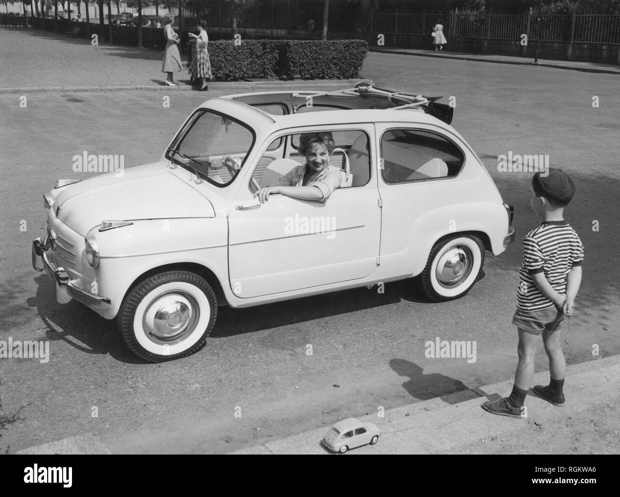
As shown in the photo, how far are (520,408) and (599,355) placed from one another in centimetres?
160

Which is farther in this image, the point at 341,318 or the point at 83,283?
the point at 341,318

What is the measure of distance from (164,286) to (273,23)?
183 feet

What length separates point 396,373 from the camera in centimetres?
527

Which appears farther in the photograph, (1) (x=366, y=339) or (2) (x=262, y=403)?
(1) (x=366, y=339)

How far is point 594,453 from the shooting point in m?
4.04

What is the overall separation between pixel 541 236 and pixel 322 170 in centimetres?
207

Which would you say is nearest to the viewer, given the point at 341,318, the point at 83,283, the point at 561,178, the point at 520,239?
the point at 561,178

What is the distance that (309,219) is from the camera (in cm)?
554

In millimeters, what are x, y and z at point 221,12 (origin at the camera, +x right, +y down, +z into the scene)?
(-7589, -20270, 60844)

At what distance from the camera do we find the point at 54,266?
552cm

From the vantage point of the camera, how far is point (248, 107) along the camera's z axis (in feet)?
19.6

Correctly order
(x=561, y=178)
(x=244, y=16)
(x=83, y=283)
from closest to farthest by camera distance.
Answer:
(x=561, y=178) < (x=83, y=283) < (x=244, y=16)

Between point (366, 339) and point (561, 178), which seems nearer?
point (561, 178)

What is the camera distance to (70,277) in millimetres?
5262

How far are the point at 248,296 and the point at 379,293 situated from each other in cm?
174

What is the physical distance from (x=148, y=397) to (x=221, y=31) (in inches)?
1913

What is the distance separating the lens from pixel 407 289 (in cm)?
684

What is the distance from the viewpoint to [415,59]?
37.0 meters

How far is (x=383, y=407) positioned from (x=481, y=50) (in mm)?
39816

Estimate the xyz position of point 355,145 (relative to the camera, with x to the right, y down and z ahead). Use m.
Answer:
(0.38, -0.88, 6.05)

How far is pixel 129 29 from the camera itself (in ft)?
143
